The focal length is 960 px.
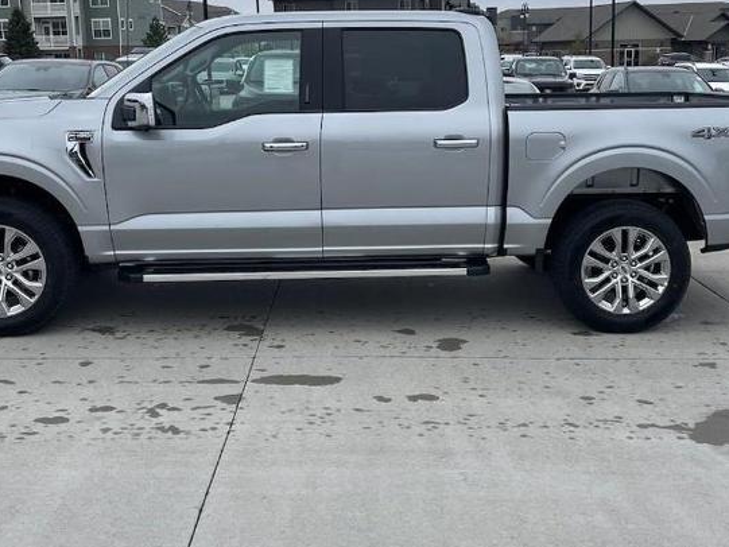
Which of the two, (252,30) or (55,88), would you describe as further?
(55,88)

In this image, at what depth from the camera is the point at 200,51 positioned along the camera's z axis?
5796 mm

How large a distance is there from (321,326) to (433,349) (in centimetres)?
84

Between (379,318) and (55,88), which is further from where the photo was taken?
(55,88)

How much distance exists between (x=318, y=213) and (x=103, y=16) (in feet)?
253

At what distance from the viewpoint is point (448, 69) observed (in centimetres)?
589

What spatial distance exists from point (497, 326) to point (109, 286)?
302cm

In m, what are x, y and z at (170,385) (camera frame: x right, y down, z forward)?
(-1.04, 0.60, 5.22)

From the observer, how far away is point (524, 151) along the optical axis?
19.1ft

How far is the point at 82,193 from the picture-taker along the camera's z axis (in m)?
5.75

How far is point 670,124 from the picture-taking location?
19.4 ft

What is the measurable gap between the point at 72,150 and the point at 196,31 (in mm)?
1038

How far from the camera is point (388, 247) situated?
5920 mm

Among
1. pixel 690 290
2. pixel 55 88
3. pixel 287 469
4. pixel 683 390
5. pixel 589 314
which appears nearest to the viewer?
pixel 287 469

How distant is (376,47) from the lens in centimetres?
588

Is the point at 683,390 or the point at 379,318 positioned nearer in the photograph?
the point at 683,390

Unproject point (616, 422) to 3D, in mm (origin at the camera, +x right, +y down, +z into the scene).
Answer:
(1213, 714, 4679)

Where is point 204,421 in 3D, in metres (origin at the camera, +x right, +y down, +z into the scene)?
(-0.78, 0.71, 4.73)

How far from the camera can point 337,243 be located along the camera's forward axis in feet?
19.3

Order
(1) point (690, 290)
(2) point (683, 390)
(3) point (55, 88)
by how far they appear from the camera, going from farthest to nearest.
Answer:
(3) point (55, 88) > (1) point (690, 290) > (2) point (683, 390)

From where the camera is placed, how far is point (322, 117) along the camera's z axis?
576 cm

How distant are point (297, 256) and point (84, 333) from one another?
4.84 ft

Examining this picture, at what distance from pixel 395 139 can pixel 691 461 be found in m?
2.53
